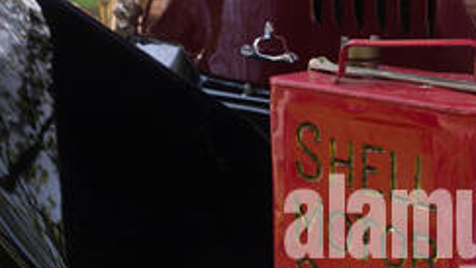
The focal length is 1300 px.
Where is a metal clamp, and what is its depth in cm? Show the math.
Pixel: (269, 38)
Endpoints: (243, 45), (296, 55)
Size in pixels = √((296 - 243)² + (55 - 45)²) = 54 px
Physical size ≈ 6.0 cm
Distance from the camera = focal length × physical size / size in pixels = 1300 × 6.0 / 54 = 144.4 cm
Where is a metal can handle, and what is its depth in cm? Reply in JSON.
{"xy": [410, 44], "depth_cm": 109.5}
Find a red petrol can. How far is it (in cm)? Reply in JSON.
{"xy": [388, 159], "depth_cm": 109.9}
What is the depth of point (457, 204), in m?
1.065
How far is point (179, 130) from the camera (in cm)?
135.1
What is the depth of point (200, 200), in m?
1.358
